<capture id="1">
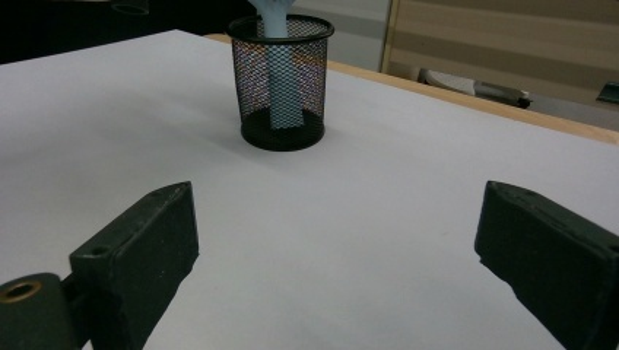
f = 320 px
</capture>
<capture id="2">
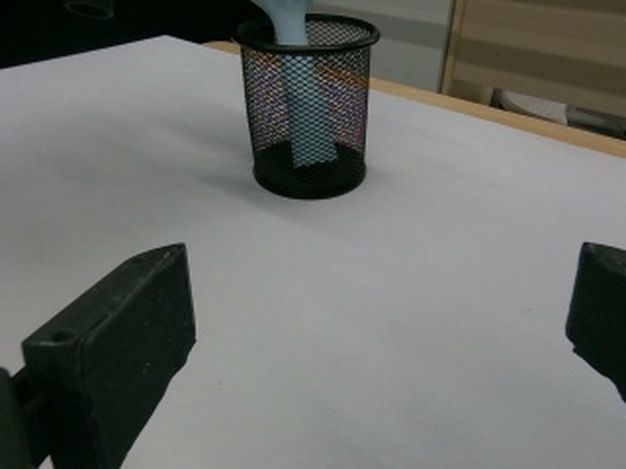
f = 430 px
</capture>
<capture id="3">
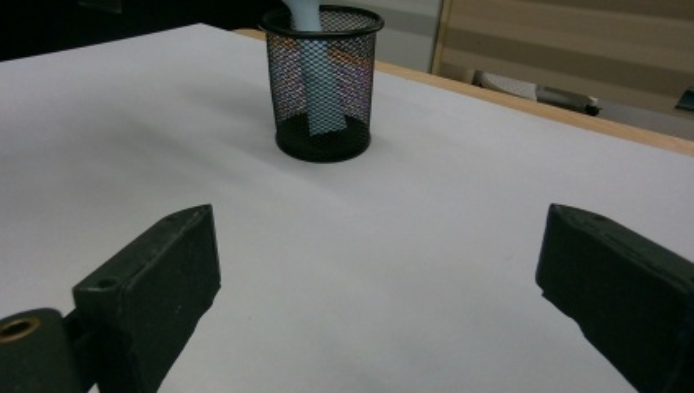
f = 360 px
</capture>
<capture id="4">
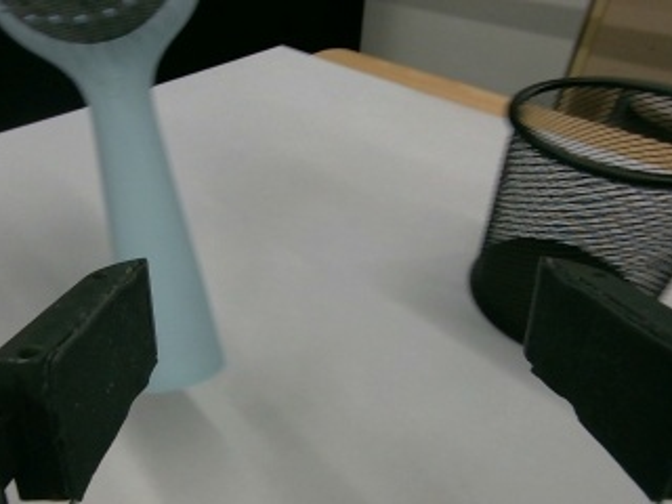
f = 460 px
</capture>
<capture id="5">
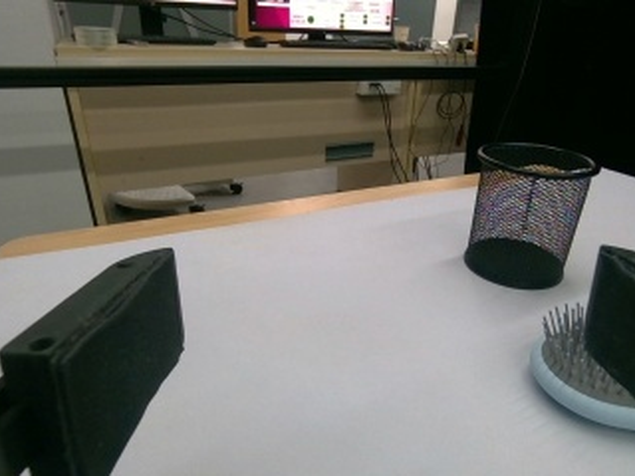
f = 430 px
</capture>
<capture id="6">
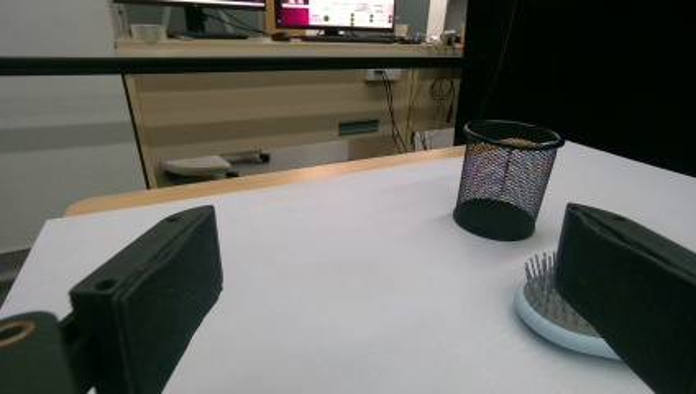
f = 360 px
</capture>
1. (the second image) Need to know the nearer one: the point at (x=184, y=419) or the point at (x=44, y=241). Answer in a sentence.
The point at (x=184, y=419) is closer to the camera.
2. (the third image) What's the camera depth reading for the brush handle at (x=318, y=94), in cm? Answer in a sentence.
It's roughly 25.7 cm from the lens.
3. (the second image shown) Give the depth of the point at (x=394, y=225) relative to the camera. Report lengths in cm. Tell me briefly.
About 26.5 cm.
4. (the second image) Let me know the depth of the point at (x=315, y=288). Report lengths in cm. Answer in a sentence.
The point at (x=315, y=288) sits about 22.2 cm away.
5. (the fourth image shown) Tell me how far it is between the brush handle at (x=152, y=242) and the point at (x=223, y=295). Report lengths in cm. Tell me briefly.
Around 10.4 cm.
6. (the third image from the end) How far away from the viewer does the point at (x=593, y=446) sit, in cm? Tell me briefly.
Roughly 18.7 cm.
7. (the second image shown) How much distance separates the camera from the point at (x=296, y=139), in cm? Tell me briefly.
Approximately 27.0 cm.
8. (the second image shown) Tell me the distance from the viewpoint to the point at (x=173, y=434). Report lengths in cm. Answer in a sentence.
That's 16.3 cm.
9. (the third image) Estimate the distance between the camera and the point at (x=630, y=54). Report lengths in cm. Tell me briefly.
Depth: 109.7 cm.
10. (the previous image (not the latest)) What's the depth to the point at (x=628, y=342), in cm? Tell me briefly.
Approximately 7.8 cm.
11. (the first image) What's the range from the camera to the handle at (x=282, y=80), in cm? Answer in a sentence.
I'd say 25.7 cm.
